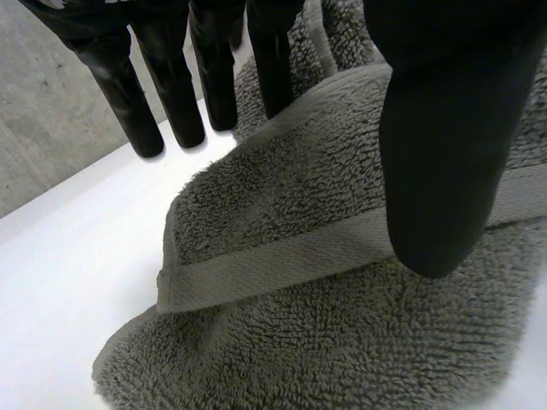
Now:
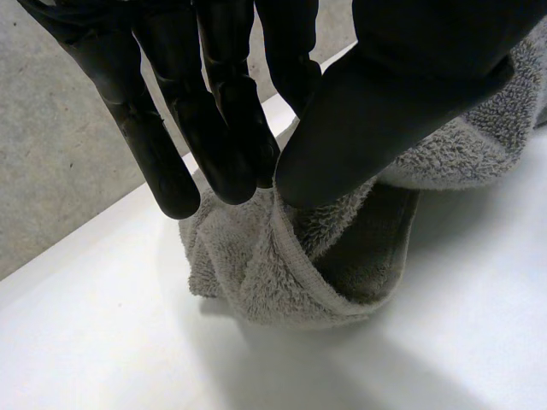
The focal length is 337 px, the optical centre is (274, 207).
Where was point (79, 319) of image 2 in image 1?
out of view
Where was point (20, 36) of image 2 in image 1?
out of view
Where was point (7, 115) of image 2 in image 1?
out of view
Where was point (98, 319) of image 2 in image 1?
out of view
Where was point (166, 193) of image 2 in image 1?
moved
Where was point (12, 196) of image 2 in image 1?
out of view
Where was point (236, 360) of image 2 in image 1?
out of view
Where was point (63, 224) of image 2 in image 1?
out of view
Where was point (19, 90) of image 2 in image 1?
out of view
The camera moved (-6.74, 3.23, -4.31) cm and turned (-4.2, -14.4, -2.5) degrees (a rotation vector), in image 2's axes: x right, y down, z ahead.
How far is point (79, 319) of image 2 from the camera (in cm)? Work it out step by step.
Match in image 1: out of view, so can't triangulate
Estimated depth ~ 35.9 cm
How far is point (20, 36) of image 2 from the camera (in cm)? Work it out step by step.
Match in image 1: out of view, so can't triangulate
Estimated depth ~ 52.9 cm
